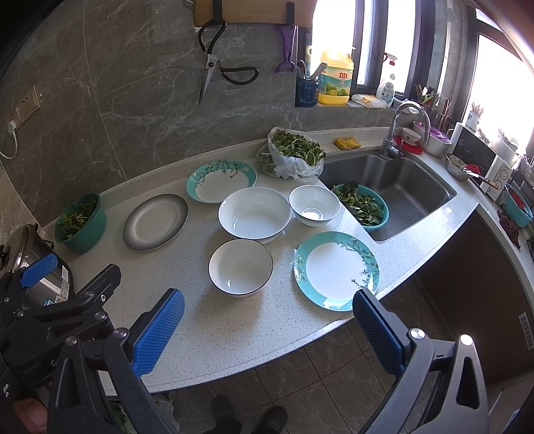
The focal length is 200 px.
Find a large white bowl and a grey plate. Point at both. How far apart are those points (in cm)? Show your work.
Large white bowl: pixel (242, 264), depth: about 40.6 cm
Grey plate: pixel (160, 217), depth: about 50.0 cm
Gap across the image: about 26.1 cm
Depth gap = 50.0 - 40.6 = 9.4 cm
Distance = sqrt(gap across the image^2 + depth gap^2) = sqrt(26.1^2 + 9.4^2) = 27.7 cm
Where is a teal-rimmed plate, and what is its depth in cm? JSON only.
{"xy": [332, 264], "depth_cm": 41.0}
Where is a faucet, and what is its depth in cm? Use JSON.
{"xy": [388, 150], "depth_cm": 73.9}
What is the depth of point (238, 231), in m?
0.468
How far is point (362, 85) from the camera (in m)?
0.694
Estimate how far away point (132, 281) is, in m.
0.381
